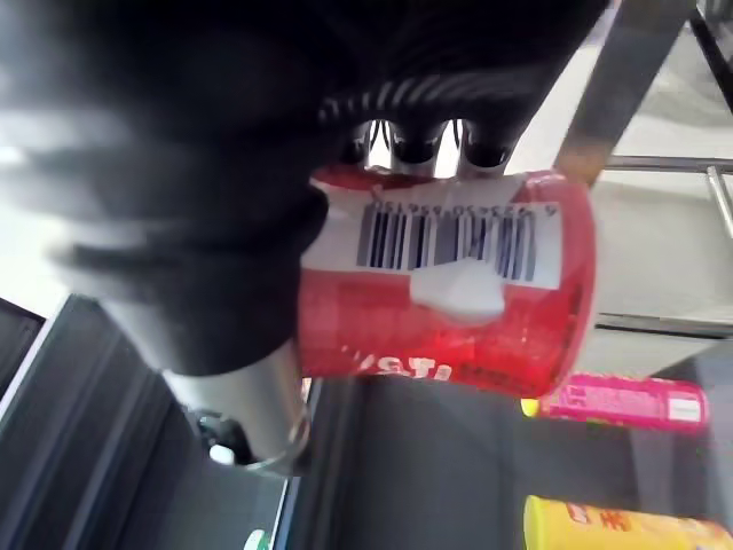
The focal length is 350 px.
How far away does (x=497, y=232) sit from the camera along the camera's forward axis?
0.278ft

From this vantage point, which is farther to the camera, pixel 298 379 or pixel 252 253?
pixel 298 379

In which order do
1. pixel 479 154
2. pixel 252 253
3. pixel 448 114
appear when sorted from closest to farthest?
pixel 252 253, pixel 448 114, pixel 479 154

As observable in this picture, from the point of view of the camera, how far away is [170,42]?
0.117 feet

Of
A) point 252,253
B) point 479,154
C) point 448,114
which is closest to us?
point 252,253

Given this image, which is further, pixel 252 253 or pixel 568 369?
pixel 568 369

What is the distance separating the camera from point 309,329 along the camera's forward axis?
0.284ft

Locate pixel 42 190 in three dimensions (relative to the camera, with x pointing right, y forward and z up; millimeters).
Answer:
(-40, 44, 12)

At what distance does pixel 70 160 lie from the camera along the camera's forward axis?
0.135 ft

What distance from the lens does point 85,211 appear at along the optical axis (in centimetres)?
4.5

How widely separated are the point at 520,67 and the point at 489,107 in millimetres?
13

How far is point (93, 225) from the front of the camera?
0.047 meters

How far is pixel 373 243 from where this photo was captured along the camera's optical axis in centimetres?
8.6

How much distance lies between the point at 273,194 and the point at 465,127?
7.5 cm

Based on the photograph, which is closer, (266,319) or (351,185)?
(266,319)

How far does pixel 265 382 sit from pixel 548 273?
0.067m

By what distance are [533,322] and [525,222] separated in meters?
0.024

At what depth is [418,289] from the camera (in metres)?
0.084

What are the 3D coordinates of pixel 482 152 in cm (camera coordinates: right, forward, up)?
(3.8, 10.5, 4.1)

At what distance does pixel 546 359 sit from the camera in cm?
8.4

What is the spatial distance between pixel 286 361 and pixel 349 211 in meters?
0.041

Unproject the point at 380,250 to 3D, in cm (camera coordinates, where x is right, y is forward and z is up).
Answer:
(0.6, 8.6, 0.9)

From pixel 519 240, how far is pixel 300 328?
0.057 meters
